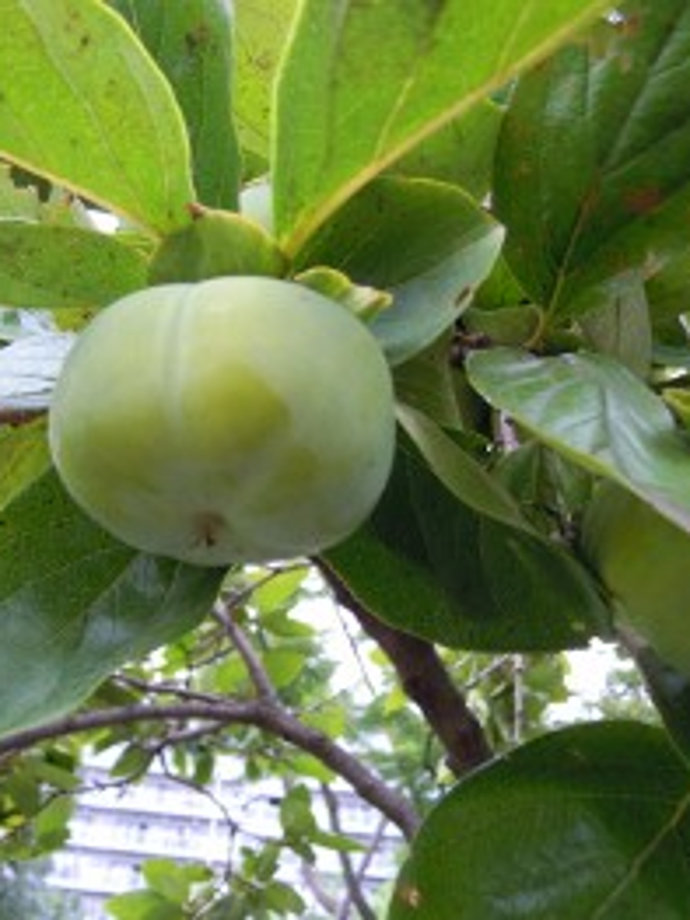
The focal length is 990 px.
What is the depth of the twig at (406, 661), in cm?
45.0
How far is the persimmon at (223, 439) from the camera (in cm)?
18.7
